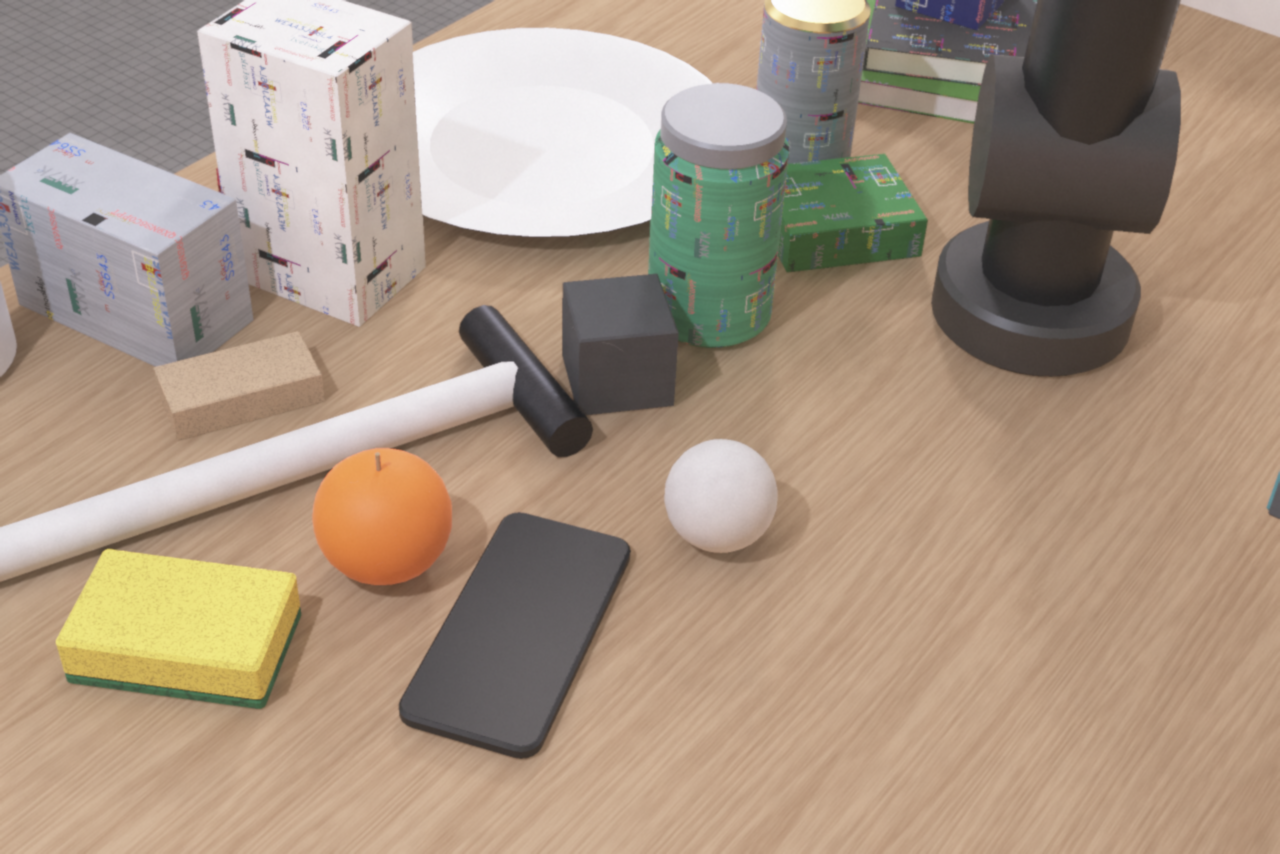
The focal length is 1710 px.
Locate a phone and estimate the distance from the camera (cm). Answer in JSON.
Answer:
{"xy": [516, 636], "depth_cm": 81.1}

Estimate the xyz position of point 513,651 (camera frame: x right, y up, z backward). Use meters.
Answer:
(-0.059, -0.105, -0.804)

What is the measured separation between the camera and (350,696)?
0.791 m

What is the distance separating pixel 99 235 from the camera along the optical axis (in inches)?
36.12

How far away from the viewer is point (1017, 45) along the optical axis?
3.941ft

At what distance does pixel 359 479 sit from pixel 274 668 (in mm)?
96

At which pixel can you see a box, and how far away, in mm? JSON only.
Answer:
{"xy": [319, 149], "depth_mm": 925}

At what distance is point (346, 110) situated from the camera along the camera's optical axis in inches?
35.67

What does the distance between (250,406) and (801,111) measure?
0.394m

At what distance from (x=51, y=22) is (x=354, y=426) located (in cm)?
252.4

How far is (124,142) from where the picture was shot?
2.832 meters

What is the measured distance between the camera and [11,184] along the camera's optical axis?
94.3 centimetres

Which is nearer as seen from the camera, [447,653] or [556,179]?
[447,653]

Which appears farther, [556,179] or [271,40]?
[556,179]

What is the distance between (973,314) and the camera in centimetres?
97.5

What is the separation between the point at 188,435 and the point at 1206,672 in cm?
53.5

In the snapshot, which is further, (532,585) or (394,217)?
(394,217)

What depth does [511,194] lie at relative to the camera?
109.8 cm

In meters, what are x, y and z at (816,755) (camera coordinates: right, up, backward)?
(0.080, -0.149, -0.775)
